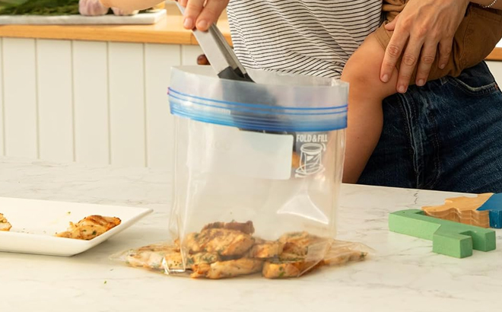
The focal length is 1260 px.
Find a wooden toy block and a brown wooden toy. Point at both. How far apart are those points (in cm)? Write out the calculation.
Wooden toy block: at (443, 233), depth ≈ 136.7 cm
Brown wooden toy: at (462, 210), depth ≈ 145.1 cm
Difference in the image plane ≈ 4.1 cm
Depth difference = 145.1 − 136.7 = 8.4 cm
Straight-line distance = √(difference in the image plane² + depth difference²) = √(4.1² + 8.4²) = 9.3 cm
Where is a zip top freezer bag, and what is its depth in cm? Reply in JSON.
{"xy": [255, 171], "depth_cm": 124.1}
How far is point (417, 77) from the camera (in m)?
1.765
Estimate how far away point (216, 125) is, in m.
1.237
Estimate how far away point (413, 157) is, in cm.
182.7
